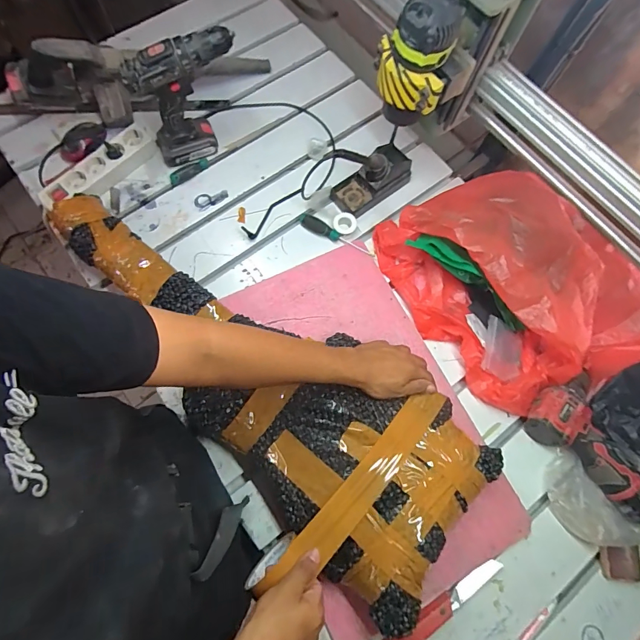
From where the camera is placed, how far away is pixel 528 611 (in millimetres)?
575

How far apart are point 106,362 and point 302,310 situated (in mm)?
396

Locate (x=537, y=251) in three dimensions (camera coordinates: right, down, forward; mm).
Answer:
(309, -98, 556)

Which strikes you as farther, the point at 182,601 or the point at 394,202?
the point at 394,202

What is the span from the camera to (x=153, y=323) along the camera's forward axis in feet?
1.16

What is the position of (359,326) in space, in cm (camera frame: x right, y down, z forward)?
(6.8, 1.1, 67.2)

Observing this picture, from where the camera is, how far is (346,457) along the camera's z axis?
1.770 ft

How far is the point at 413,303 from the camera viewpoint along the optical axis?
662mm

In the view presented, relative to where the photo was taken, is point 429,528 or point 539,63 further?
point 539,63

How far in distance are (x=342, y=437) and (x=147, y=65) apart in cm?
62.5

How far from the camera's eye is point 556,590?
58.6 centimetres

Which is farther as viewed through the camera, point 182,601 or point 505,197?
point 505,197

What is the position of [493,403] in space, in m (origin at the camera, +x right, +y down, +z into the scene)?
(0.276, 0.133, 0.628)

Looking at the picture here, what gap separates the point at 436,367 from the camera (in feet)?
2.18

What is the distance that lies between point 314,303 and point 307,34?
0.64m

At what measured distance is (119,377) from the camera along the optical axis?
0.32 m

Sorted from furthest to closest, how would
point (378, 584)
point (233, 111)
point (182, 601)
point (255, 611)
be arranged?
point (233, 111)
point (378, 584)
point (255, 611)
point (182, 601)

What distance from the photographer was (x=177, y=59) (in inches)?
22.67

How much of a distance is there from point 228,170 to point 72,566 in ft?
2.23

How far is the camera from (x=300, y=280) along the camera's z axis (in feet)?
2.26

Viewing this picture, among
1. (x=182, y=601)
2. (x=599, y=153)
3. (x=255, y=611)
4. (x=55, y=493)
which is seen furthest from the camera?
(x=599, y=153)

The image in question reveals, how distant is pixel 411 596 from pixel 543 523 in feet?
0.85

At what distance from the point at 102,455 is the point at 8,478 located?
0.327ft
